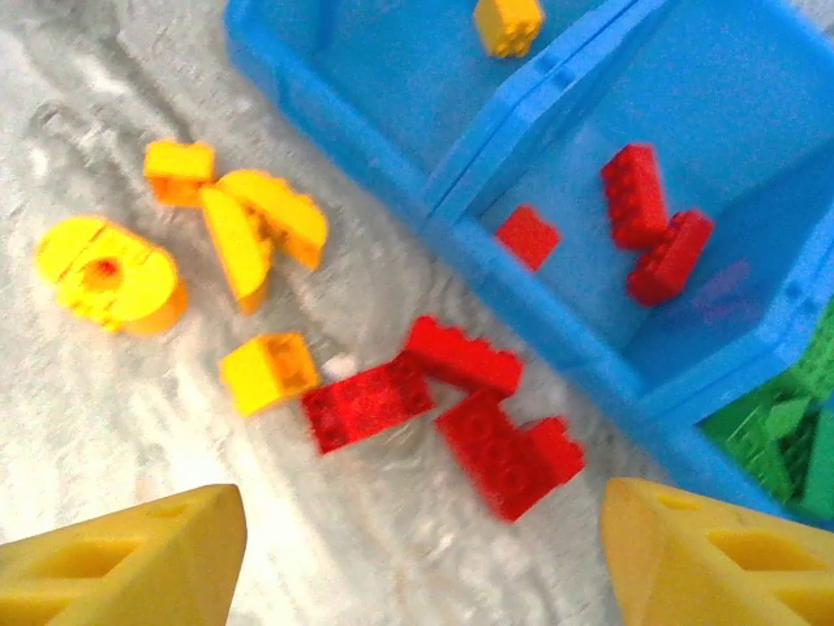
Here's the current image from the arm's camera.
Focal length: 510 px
Q: If the glossy red lego located at [456, 359] were pushed straight toward the orange-yellow lego located at [114, 279], which way would it move from the camera's view, right or left? Format: JSON
A: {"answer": "left"}
Q: With x increasing rightward in the image, would sorting the list [the orange-yellow lego located at [114, 279], the glossy red lego located at [456, 359]] by descending x leave it unchanged? Format: JSON
A: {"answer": "no"}
